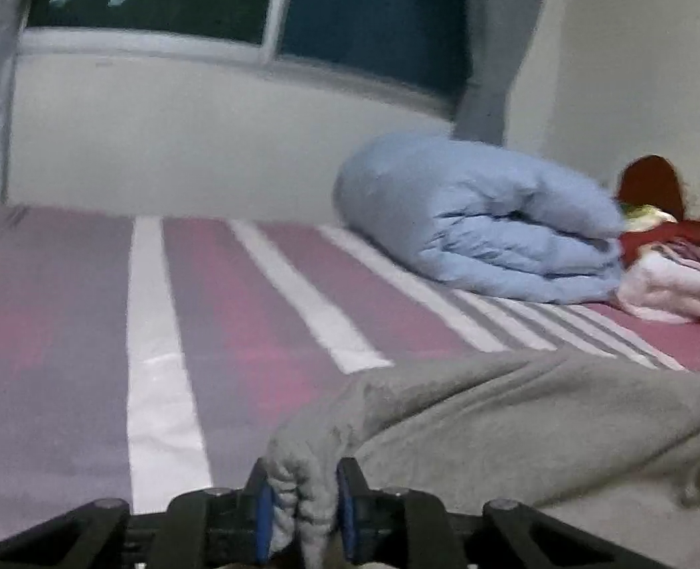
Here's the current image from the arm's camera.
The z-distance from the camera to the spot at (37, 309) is 49 centimetres.
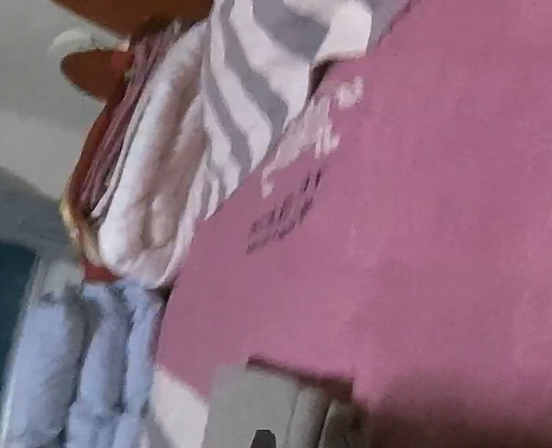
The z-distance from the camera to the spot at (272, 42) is 44 centimetres.
